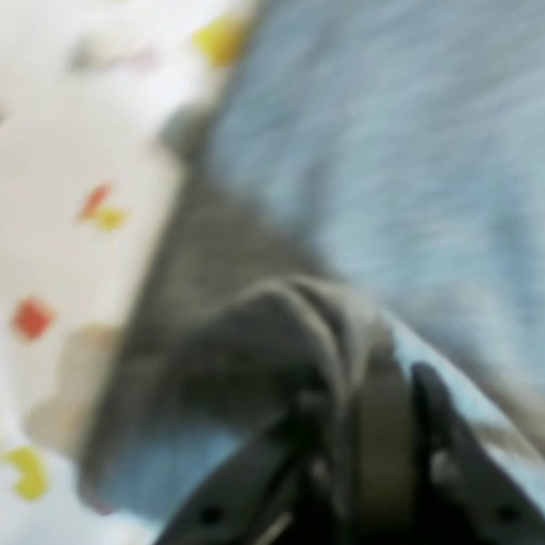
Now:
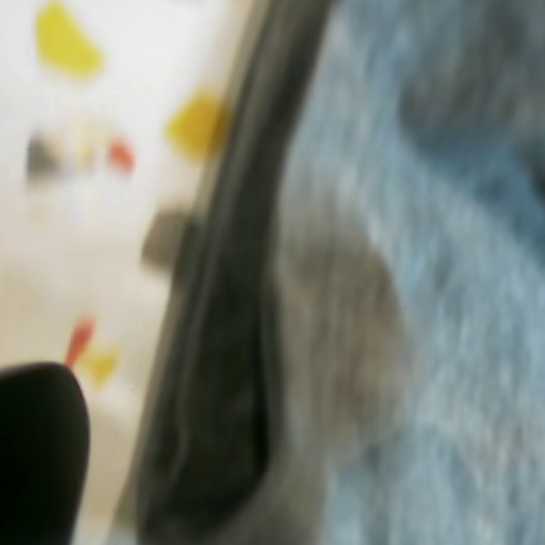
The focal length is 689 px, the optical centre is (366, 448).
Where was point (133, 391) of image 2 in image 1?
[134, 247]
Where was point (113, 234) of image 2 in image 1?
[135, 119]
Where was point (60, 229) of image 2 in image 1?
[93, 109]
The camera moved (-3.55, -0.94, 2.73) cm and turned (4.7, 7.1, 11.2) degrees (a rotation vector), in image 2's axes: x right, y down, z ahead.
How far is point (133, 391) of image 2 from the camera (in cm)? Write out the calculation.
In image 1: (134, 247)
Lens distortion: small
Without the rotation = (134, 247) rotated by (-4.7, -7.1, -11.2) degrees = (9, 356)
Parallax in x = 9 - 133 = -124 px
Pixels from centre = 9 - 366 = -357 px
Depth = (focal length · move right - pixels from centre · move ahead) / parallax = (689 · (-3.55) - (-357) · 2.73) / (-124) = (-2445.95 - (-974.61)) / (-124) = -1471.34 / (-124) = 11.9 cm
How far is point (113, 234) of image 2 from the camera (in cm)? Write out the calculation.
In image 1: (135, 119)
Lens distortion: small
Without the rotation = (135, 119) rotated by (-4.7, -7.1, -11.2) degrees = (-11, 229)
Parallax in x = -11 - 113 = -124 px
Pixels from centre = -11 - 366 = -377 px
Depth = (focal length · move right - pixels from centre · move ahead) / parallax = (689 · (-3.55) - (-377) · 2.73) / (-124) = (-2445.95 - (-1029.21)) / (-124) = -1416.74 / (-124) = 11.4 cm
